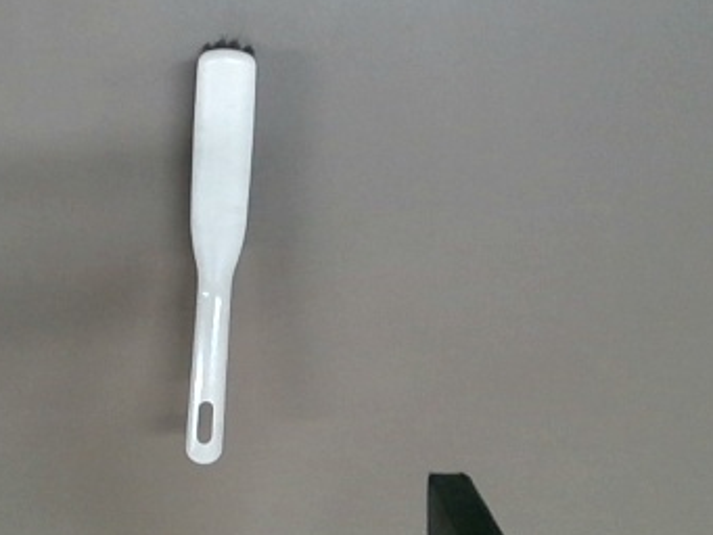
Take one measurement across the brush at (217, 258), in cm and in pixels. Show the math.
Physical size ≈ 27.5 cm
Edge pixels: (208, 463), (227, 47)
Apparent size = sqrt((227 - 208)^2 + (463 - 47)^2) = 416 px
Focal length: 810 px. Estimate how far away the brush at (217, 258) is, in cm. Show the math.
Distance = focal length * physical size / apparent size = 810 * 27.5 / 416 = 53.5 cm
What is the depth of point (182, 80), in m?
0.571
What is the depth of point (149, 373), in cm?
62.1
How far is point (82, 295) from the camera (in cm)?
60.7
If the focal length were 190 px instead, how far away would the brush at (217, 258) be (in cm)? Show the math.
Distance = focal length * physical size / apparent size = 190 * 27.5 / 416 = 12.6 cm
